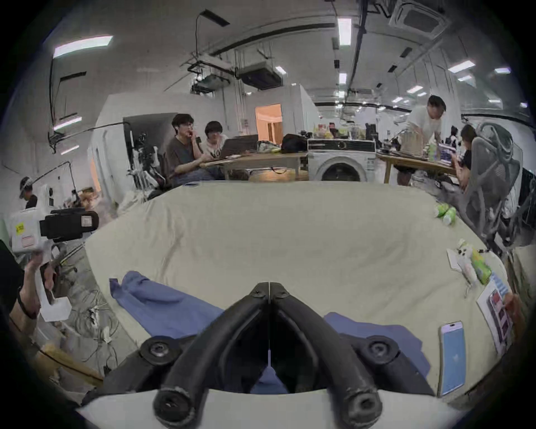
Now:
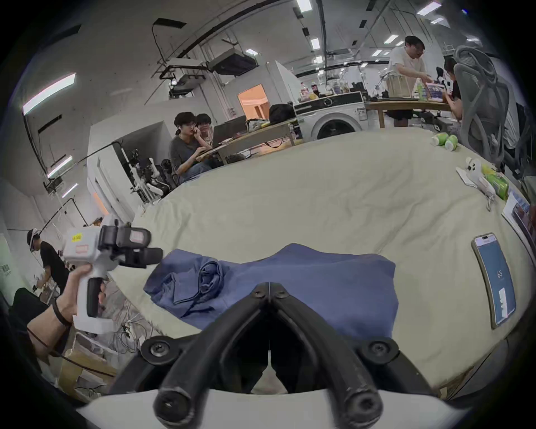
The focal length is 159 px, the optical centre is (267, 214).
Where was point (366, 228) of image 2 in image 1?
[353, 303]
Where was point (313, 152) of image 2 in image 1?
[317, 196]
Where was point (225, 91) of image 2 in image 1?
[244, 101]
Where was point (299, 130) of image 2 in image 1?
[306, 163]
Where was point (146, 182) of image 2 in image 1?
[144, 169]
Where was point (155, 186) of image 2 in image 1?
[152, 176]
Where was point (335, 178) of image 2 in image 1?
[334, 238]
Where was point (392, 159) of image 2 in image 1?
[391, 227]
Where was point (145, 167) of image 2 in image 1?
[148, 154]
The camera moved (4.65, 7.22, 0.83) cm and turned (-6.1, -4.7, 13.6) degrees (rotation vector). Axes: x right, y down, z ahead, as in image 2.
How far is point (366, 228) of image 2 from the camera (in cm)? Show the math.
In image 1: (353, 303)
Lens distortion: too large to triangulate
Depth ≈ 22.7 cm
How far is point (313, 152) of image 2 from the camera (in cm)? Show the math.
In image 1: (317, 196)
Lens distortion: too large to triangulate
Depth ≈ 70.0 cm
